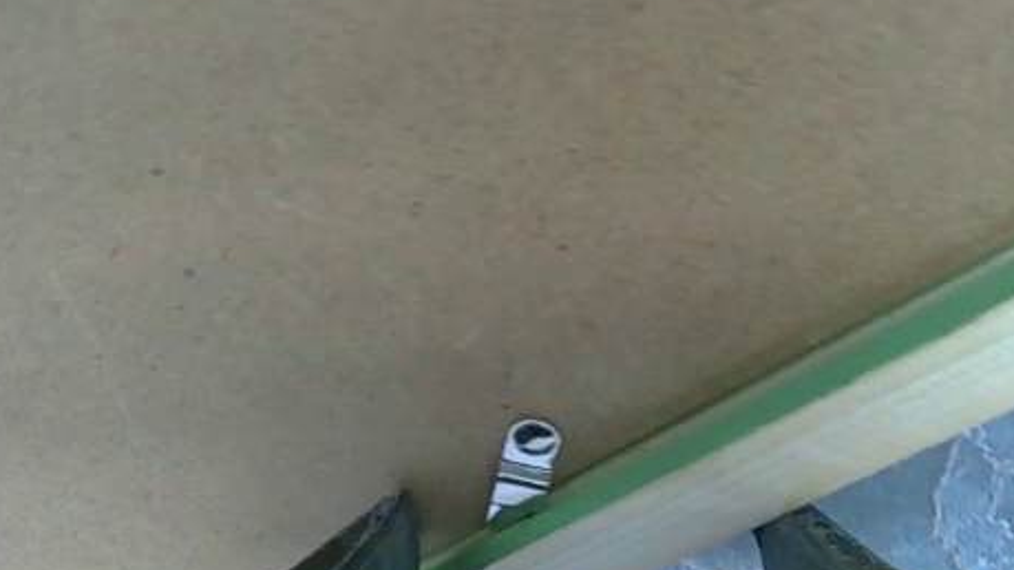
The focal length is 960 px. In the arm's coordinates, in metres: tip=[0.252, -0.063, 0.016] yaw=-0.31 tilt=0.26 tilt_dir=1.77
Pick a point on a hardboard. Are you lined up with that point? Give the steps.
Hardboard: pixel (208, 173)
Where the gripper would land: (592, 510)
Error right in the picture ≈ -0.049 m
Error up in the picture ≈ 0.055 m
Picture right, in the arm's axes = (cos(yaw), sin(yaw)) = (cos(-0.31), sin(-0.31)) = (0.952, -0.305)
Picture up, in the arm's axes = (-sin(yaw), cos(yaw)) = (0.305, 0.952)
Move = error right × picture right + error up × picture up = -0.049 × (0.952, -0.305) + 0.055 × (0.305, 0.952) = (-0.030, 0.067) m
New position = tip + move = (0.252, -0.063) + (-0.030, 0.067) = (0.222, 0.004) m
Distance to move = √((-0.030)² + 0.067²) = 0.073 m
Lined up (within 0.02 m)? 0.073 ≥ 0.02, so no
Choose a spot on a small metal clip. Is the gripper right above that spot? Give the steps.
Small metal clip: pixel (533, 442)
Where the gripper would land: (592, 510)
Error right in the picture ≈ -0.009 m
Error up in the picture ≈ 0.013 m
Picture right, in the arm's axes = (cos(yaw), sin(yaw)) = (cos(-0.31), sin(-0.31)) = (0.952, -0.305)
Picture up, in the arm's axes = (-sin(yaw), cos(yaw)) = (0.305, 0.952)
Move = error right × picture right + error up × picture up = -0.009 × (0.952, -0.305) + 0.013 × (0.305, 0.952) = (-0.005, 0.015) m
New position = tip + move = (0.252, -0.063) + (-0.005, 0.015) = (0.247, -0.048) m
Distance to move = √((-0.005)² + 0.015²) = 0.016 m
Lined up (within 0.02 m)? 0.016 < 0.02, so yes
